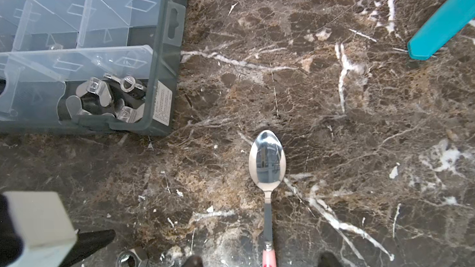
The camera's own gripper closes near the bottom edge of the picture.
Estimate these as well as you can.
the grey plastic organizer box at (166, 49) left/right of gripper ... left
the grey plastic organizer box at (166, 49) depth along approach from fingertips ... 16.5 centimetres
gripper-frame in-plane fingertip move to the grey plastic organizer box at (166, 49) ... 8.9 centimetres left, 6.6 centimetres up
